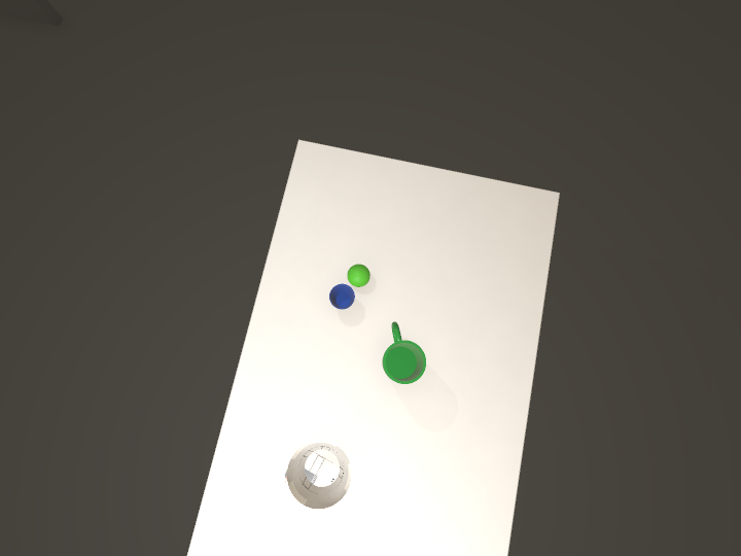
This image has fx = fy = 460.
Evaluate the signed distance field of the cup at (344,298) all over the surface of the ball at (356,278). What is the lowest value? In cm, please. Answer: 1 centimetre
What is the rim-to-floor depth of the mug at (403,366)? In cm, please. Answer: 9 centimetres
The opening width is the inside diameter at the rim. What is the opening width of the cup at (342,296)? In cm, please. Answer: 4 centimetres
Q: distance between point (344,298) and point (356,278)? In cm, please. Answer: 5 centimetres
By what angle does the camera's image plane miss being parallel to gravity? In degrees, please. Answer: 79 degrees
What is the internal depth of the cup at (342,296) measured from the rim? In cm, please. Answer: 4 centimetres
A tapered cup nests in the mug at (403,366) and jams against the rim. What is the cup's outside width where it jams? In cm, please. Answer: 6 centimetres
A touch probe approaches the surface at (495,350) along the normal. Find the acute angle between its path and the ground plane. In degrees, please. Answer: 90 degrees
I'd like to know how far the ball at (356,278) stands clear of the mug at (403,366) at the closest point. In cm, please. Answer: 9 centimetres
